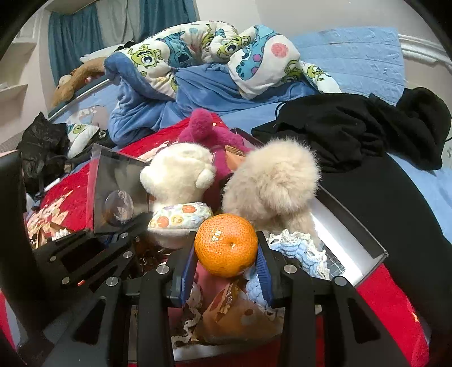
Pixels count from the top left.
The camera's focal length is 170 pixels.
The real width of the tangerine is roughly 1.5 inches.
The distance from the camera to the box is 4.2 inches.
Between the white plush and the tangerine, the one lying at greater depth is the white plush.
